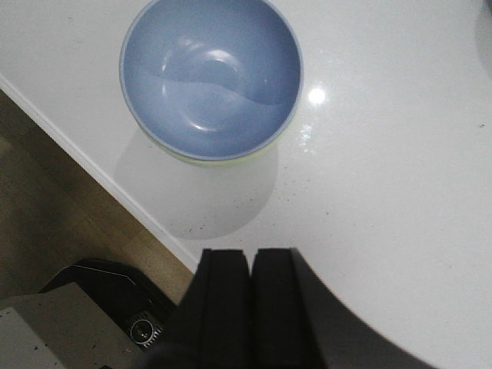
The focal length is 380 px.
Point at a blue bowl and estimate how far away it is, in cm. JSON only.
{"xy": [211, 67], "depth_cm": 33.7}
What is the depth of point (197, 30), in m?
0.32
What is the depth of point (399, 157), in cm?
33.9
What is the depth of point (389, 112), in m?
0.35
